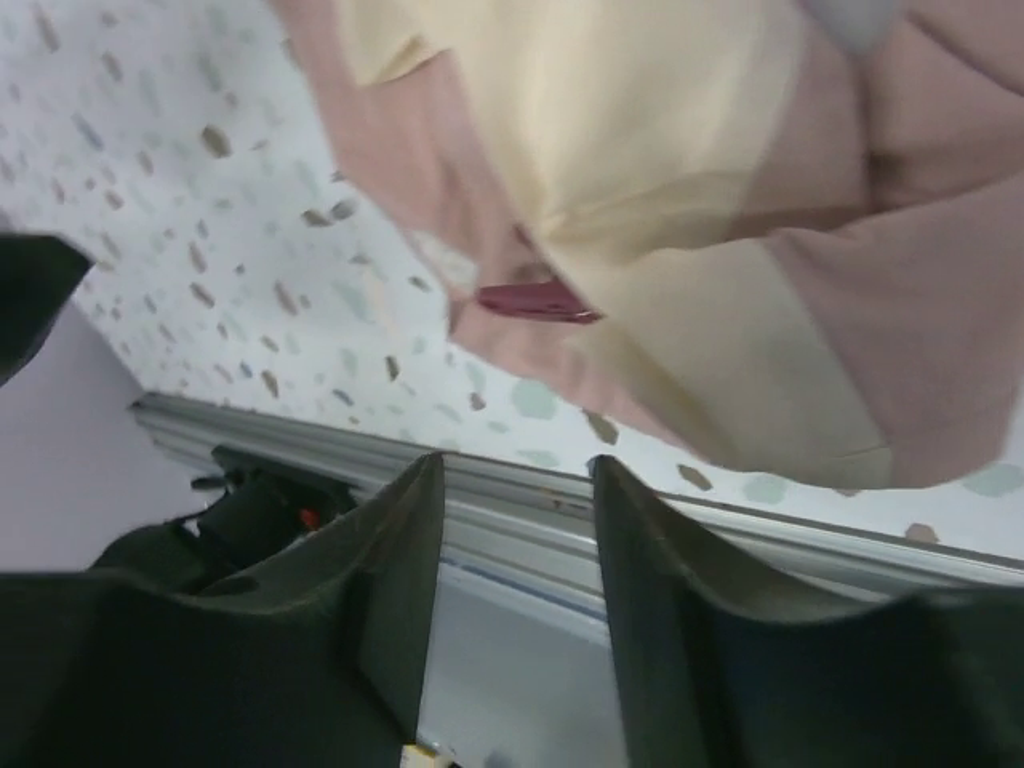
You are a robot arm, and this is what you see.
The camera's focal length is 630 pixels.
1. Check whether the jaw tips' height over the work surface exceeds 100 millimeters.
no
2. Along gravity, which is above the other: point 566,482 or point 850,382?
point 850,382
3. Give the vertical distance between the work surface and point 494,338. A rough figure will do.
20 millimeters
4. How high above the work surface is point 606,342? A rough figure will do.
53 millimeters
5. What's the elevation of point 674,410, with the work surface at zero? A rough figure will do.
56 millimeters
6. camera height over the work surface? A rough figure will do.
147 millimeters
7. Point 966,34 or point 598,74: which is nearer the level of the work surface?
point 966,34
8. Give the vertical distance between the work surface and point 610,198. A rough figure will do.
35 millimeters
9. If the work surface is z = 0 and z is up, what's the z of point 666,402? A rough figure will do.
56 millimeters
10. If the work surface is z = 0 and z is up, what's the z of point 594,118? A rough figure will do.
39 millimeters
